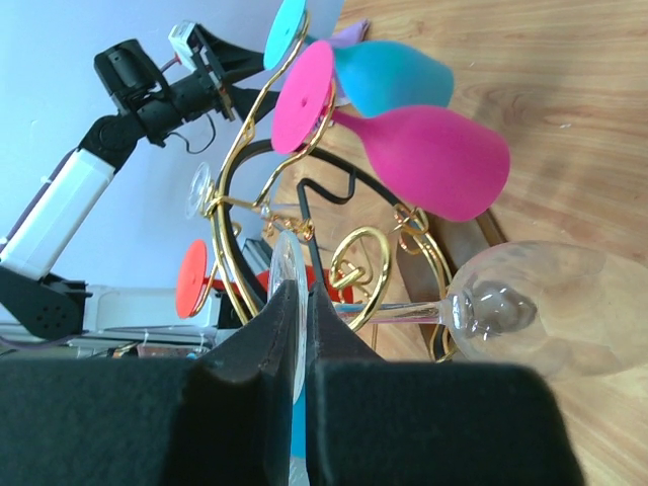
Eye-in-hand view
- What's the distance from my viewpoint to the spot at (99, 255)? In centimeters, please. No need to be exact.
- 85 centimeters.
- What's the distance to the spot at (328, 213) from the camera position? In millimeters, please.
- 705 millimeters.
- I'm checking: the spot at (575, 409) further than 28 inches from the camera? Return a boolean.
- False
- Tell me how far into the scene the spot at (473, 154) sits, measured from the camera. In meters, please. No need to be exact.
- 0.29 meters.
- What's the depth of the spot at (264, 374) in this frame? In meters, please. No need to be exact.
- 0.07 meters.
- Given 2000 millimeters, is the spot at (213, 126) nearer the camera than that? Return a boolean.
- True
